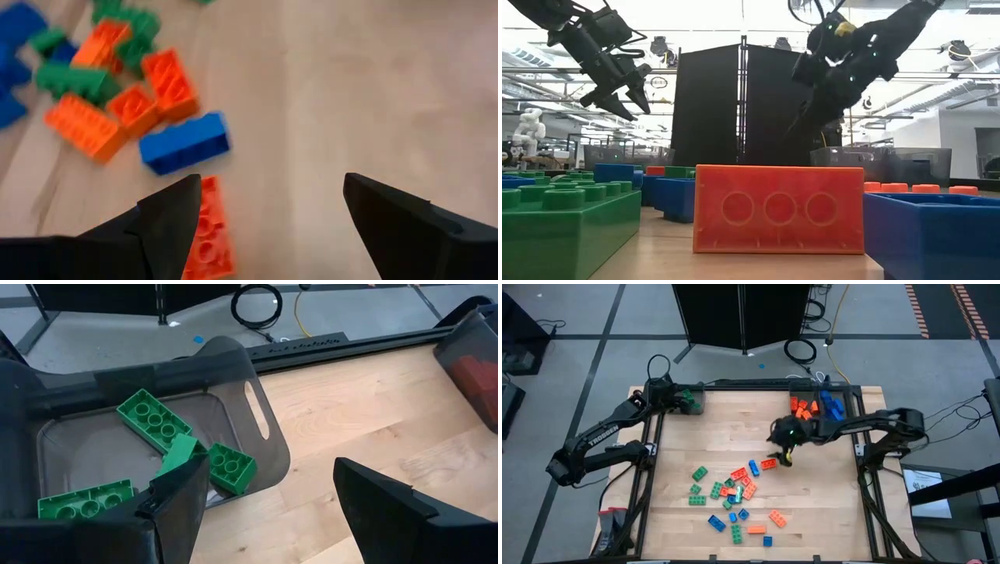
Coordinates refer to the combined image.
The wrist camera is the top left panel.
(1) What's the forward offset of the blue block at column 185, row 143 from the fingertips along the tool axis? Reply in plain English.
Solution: In the pointing direction, the distance still to close between the jaws and the blue block at column 185, row 143 is 3.0 inches.
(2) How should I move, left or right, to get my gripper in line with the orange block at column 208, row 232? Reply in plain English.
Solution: Relative to my fingers, the orange block at column 208, row 232 is on my left.
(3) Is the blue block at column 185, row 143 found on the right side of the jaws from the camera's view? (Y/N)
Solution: N.
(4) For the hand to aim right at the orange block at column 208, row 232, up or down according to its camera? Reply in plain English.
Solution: To face the orange block at column 208, row 232 head-on, the arm should shift in its camera frame down.
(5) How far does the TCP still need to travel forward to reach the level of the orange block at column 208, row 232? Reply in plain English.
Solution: In the pointing direction, the distance still to close between the jaws and the orange block at column 208, row 232 is 1.5 inches.
